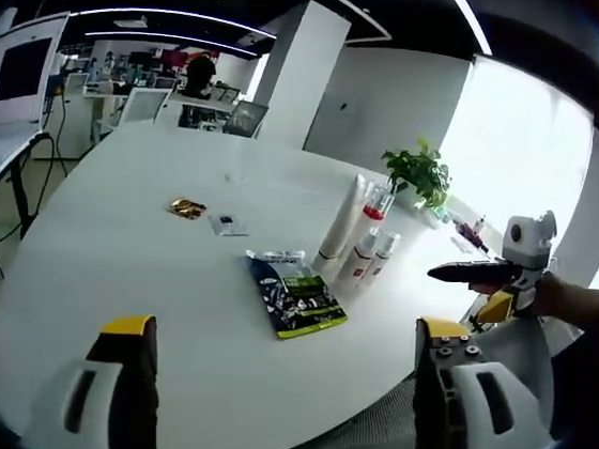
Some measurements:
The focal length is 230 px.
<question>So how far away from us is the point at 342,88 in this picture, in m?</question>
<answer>About 3.281 meters.</answer>
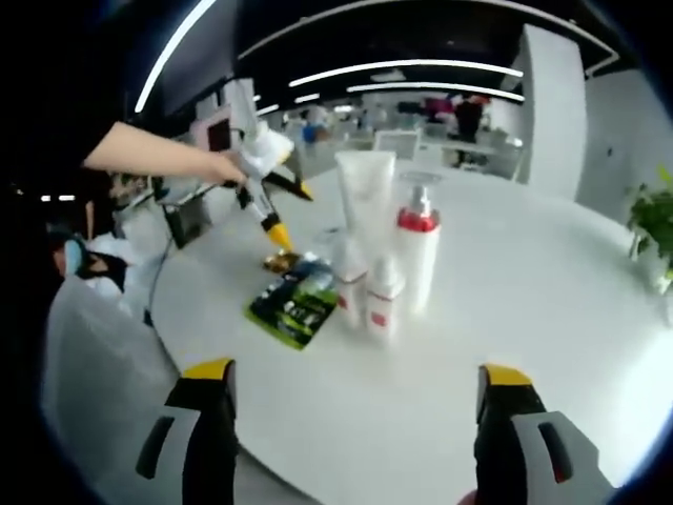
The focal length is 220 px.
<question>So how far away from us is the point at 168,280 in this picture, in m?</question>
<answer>About 0.376 meters.</answer>
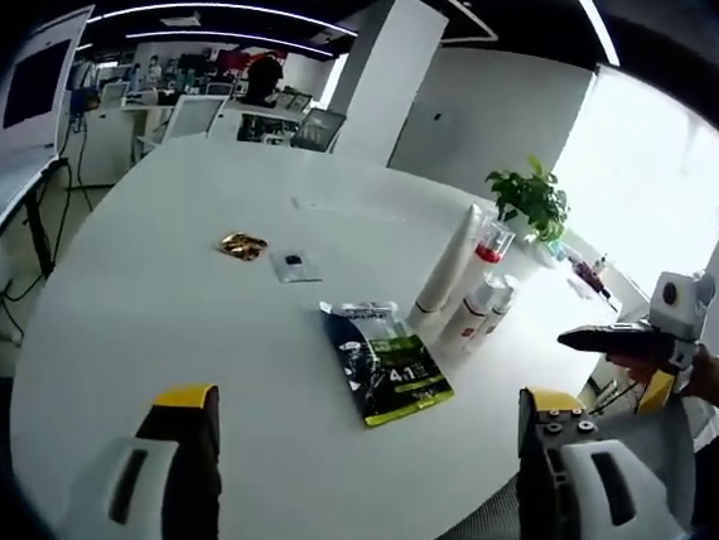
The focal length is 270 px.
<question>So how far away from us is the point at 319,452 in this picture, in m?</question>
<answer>About 0.182 meters.</answer>
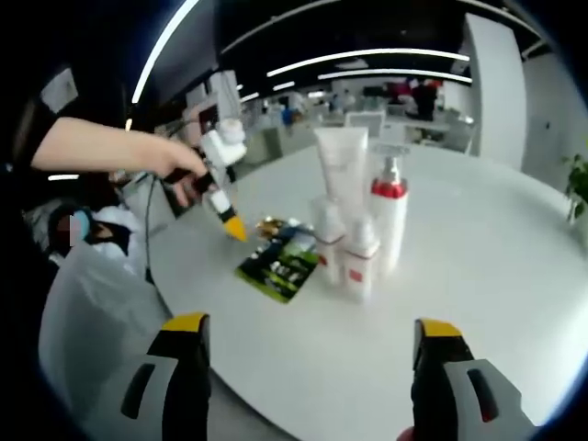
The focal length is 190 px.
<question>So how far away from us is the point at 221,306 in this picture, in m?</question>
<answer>About 0.244 meters.</answer>
